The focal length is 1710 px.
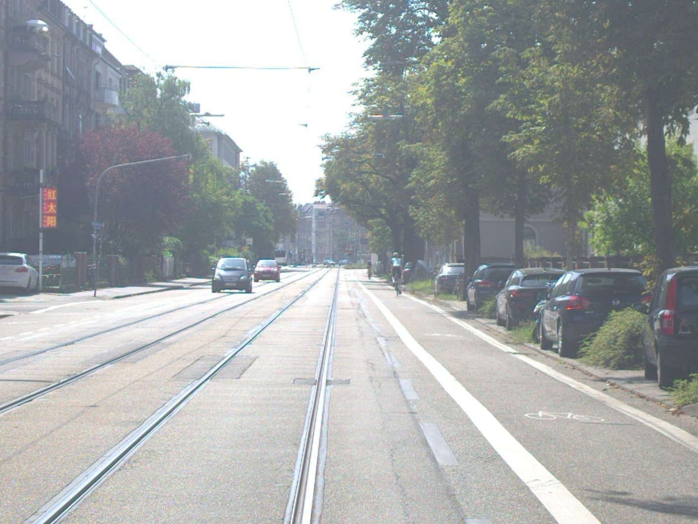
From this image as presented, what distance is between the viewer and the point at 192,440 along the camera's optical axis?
14.2 meters

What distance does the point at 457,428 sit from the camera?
1574cm

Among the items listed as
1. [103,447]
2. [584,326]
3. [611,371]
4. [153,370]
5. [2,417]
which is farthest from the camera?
[584,326]

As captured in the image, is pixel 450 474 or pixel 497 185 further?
pixel 497 185

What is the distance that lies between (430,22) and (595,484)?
4406cm

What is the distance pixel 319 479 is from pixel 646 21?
15.2 meters

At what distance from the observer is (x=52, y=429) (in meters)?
14.8

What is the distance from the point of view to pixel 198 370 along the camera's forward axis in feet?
73.7

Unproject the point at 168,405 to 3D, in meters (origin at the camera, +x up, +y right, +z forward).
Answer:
(-1.46, -1.84, 17.46)

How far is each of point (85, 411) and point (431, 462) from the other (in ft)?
15.3

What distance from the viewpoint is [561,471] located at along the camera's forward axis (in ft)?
42.0

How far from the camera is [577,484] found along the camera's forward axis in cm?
1204

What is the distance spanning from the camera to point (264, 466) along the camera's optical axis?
41.0 feet

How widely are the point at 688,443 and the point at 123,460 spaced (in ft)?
17.2

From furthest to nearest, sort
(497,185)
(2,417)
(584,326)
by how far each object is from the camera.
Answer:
1. (497,185)
2. (584,326)
3. (2,417)

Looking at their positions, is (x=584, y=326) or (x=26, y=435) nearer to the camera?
(x=26, y=435)

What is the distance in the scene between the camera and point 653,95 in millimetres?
28845

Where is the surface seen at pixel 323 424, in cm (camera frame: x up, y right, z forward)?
(-151, -24, 1599)

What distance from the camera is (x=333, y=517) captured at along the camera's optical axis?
33.9 ft

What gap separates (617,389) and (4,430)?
9.78 meters

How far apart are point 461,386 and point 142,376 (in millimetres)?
3940

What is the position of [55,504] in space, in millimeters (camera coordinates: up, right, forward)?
(-1485, -1817, 10516)

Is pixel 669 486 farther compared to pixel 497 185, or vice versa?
pixel 497 185
